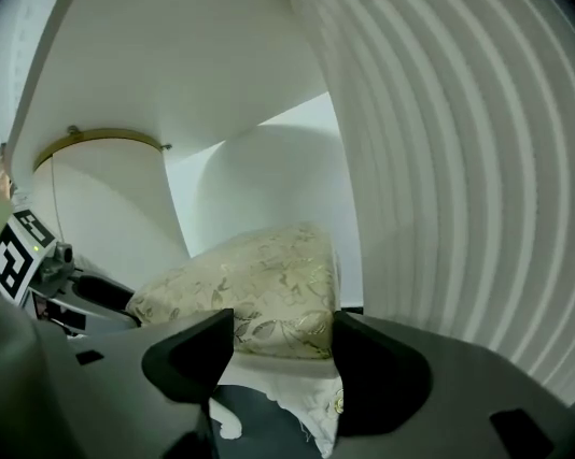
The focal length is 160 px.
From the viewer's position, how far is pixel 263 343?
0.080 m

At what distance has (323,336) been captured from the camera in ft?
0.247

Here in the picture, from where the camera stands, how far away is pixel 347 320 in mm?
68

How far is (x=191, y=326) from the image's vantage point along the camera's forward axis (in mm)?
59

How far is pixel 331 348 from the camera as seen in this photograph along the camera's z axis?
74 mm

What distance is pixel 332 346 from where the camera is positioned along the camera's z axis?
0.074 meters

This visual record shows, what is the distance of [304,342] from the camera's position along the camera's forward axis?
0.076m

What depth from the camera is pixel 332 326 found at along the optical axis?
7.7 cm

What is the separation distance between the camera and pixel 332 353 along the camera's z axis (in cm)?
7.4
